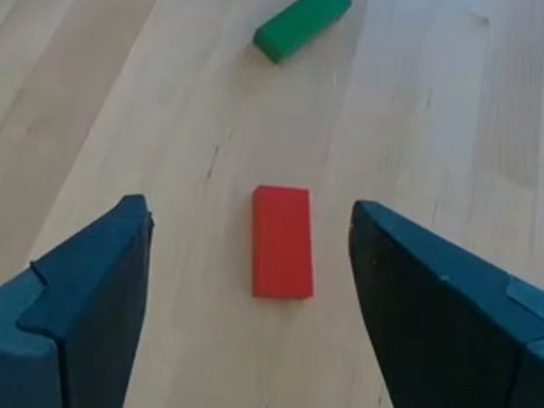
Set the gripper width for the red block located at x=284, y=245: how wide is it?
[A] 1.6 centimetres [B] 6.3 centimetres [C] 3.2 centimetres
[C] 3.2 centimetres
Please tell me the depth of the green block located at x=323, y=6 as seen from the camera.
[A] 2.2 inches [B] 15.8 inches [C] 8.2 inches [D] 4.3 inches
[B] 15.8 inches
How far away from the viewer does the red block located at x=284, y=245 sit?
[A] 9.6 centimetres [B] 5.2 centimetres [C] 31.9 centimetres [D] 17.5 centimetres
[C] 31.9 centimetres
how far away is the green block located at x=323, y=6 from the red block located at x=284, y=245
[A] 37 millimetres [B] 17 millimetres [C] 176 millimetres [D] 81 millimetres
[C] 176 millimetres
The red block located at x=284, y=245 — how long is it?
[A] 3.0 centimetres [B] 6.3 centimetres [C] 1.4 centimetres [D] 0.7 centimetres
[B] 6.3 centimetres
